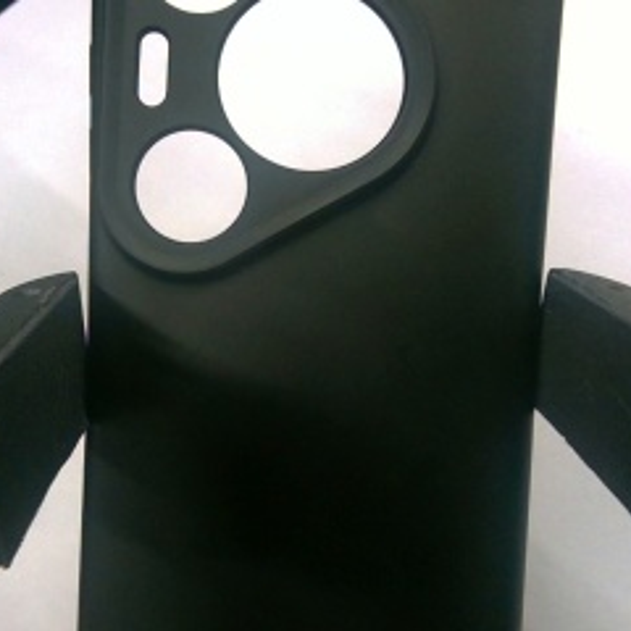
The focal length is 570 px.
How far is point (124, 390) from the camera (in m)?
0.085
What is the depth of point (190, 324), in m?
0.083
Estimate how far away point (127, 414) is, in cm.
8.4
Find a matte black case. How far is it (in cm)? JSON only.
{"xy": [314, 343], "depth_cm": 8.2}
